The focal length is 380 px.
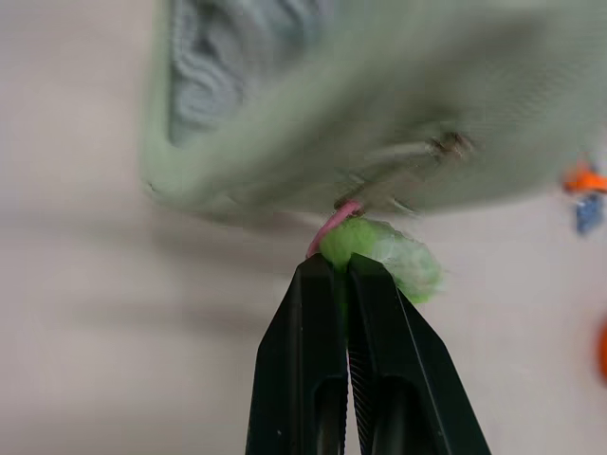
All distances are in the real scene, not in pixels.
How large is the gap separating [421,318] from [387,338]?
11mm

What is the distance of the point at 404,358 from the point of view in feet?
0.203

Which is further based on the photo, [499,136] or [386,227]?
[386,227]

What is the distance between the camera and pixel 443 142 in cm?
7.5

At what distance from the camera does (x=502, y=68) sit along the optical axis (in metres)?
0.062

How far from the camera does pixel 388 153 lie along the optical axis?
0.083 meters

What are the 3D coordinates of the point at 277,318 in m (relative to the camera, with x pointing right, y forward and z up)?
(-0.004, 0.072, -0.017)

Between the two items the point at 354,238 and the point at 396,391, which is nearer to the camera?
the point at 396,391

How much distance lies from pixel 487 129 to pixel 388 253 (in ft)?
0.116

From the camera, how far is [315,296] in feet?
0.239

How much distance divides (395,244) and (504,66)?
44mm

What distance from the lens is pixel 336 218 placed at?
0.095 metres

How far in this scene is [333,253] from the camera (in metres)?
0.089

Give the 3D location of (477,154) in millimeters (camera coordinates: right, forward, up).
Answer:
(36, 75, 15)

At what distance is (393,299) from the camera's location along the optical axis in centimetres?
7.3

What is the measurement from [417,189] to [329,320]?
0.044 metres

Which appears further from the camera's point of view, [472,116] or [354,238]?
[354,238]

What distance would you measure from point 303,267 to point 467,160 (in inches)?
1.63

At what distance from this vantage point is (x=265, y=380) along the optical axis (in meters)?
0.061

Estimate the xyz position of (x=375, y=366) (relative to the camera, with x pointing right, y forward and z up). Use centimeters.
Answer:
(1.2, 6.1, -2.3)
